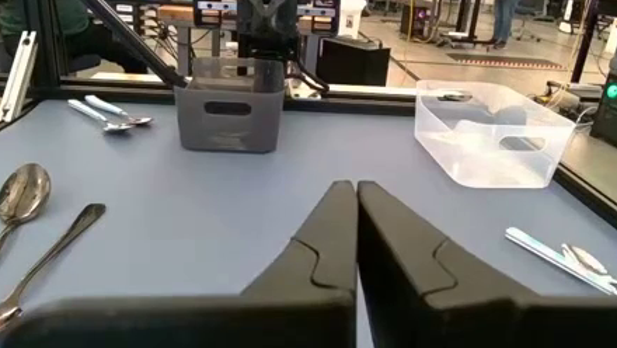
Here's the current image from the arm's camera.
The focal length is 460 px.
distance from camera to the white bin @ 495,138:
20.2 inches
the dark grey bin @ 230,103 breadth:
4.9 inches
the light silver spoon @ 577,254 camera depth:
16.6 inches
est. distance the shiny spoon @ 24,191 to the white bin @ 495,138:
19.0 inches
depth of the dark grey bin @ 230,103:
21.1 inches
